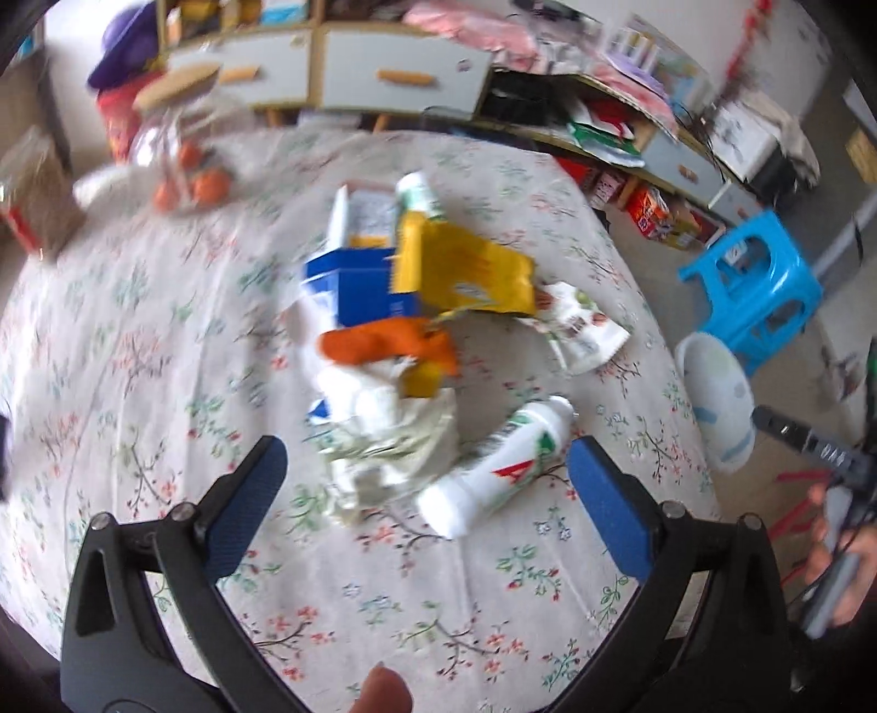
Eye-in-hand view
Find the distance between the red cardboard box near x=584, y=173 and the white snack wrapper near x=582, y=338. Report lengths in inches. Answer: 37.4
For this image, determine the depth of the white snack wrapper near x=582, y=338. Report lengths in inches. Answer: 9.8
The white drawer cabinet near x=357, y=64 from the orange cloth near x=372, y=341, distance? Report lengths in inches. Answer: 27.9
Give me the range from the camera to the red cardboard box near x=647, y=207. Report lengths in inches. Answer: 36.6
